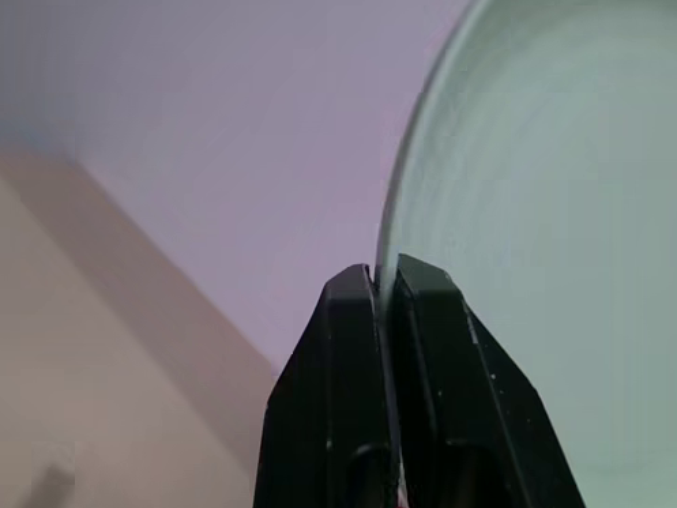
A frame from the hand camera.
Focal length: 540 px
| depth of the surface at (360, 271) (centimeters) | 8.4 |
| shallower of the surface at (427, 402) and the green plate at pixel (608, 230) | surface at (427, 402) |
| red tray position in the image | not found |
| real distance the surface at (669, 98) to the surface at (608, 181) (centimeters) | 2.7 |
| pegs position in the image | not in view |
